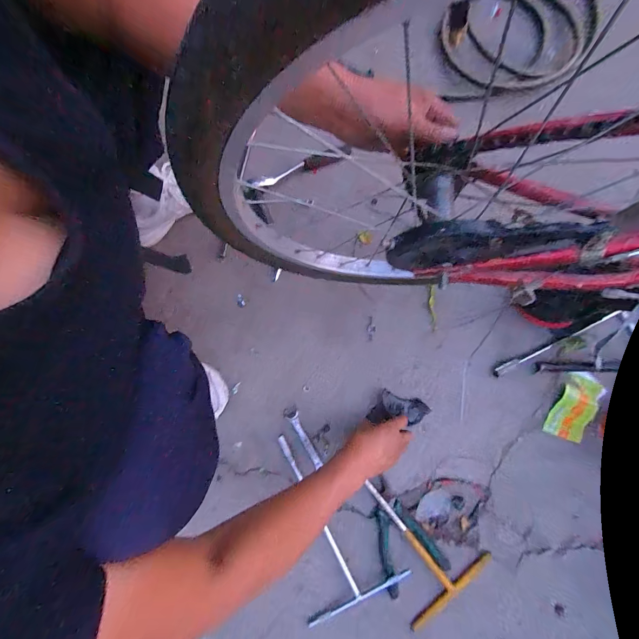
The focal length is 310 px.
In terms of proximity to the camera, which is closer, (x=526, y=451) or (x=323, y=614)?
(x=323, y=614)

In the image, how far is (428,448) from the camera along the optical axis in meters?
0.56

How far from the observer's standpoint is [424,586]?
512 mm

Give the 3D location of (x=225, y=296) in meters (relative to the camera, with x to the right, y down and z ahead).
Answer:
(-0.184, -0.045, 0.601)

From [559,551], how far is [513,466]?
0.15 metres

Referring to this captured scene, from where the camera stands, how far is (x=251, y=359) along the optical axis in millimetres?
592

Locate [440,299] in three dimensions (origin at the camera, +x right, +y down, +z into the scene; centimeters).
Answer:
(23.8, -3.9, 60.4)

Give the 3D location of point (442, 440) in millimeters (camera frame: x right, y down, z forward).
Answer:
(227, 224, 568)

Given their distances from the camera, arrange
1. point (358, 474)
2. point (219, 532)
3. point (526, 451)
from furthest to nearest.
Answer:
1. point (526, 451)
2. point (358, 474)
3. point (219, 532)

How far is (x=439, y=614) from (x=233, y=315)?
2.049ft

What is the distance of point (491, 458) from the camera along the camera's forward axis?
0.56 m

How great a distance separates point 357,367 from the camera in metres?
0.59

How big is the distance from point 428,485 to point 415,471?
0.105 feet

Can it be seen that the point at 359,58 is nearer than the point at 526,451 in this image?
Yes

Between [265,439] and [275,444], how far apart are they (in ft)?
0.07

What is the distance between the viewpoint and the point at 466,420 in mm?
574

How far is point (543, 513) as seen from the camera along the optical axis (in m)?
0.54

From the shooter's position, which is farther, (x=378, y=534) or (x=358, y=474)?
(x=378, y=534)

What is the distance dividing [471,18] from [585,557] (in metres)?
0.76

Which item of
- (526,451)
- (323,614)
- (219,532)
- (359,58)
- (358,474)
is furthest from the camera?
(526,451)

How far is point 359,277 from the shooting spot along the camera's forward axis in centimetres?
49.2

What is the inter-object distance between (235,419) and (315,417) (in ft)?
0.49

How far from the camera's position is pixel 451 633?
501 millimetres
